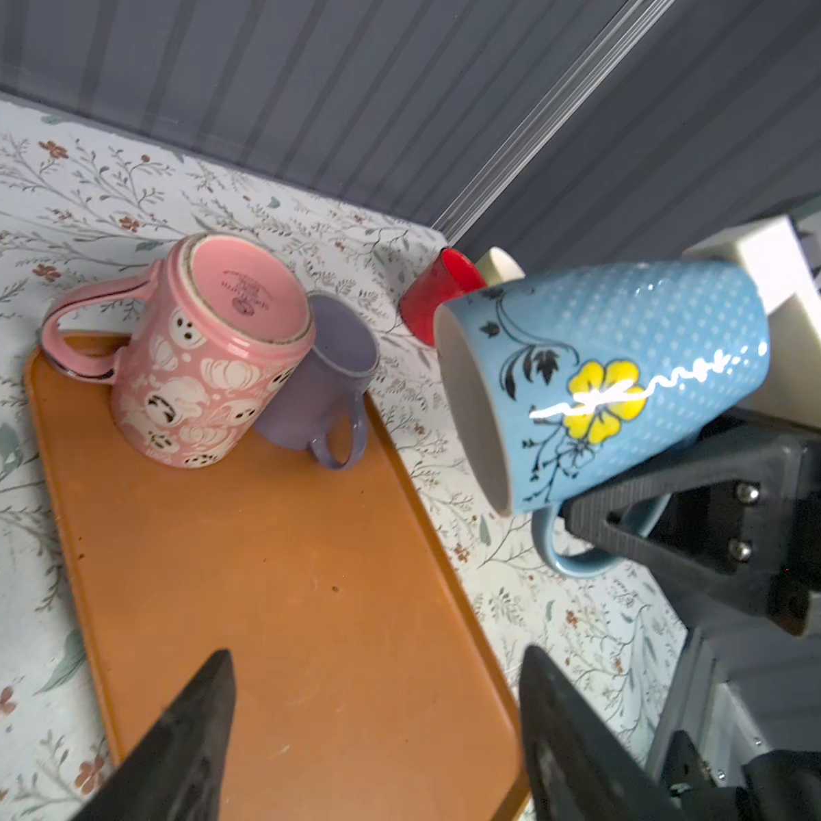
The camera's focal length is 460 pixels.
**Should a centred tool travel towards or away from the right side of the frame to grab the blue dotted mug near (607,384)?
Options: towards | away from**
towards

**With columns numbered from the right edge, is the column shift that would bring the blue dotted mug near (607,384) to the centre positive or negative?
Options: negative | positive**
positive

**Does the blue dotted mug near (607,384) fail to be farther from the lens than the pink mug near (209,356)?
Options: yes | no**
yes

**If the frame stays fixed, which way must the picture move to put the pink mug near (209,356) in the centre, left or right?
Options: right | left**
right

